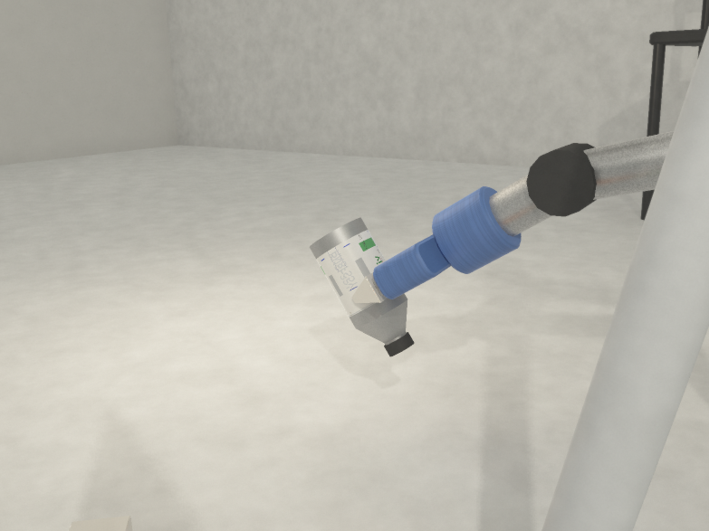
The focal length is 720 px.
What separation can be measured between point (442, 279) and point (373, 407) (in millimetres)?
549

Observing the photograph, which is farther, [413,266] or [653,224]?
[413,266]

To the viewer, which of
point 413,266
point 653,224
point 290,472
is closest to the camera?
point 653,224

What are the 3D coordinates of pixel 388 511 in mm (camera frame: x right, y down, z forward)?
(31, 223, 649)

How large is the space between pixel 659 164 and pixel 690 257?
0.288m

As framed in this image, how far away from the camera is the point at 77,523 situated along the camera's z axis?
58.2 cm

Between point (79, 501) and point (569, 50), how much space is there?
248.5 centimetres

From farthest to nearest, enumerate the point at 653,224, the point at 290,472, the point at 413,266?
the point at 290,472 → the point at 413,266 → the point at 653,224

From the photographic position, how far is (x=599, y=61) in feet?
8.569

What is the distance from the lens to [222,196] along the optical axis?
94.48 inches

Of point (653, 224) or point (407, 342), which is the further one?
point (407, 342)

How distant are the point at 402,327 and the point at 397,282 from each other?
0.331ft

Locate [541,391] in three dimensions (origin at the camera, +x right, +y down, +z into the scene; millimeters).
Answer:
(229, 155, 880)

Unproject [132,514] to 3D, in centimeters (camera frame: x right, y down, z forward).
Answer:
(-20.4, 22.8, 65.7)

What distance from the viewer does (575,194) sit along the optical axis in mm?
603

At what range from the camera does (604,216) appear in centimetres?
188.8

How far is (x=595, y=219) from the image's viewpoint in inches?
73.14

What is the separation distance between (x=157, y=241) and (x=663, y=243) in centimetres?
157.5

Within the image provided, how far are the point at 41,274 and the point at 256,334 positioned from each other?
25.19 inches

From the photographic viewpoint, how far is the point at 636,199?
2.115 m

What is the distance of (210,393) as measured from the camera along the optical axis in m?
0.905

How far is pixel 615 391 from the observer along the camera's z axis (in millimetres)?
332
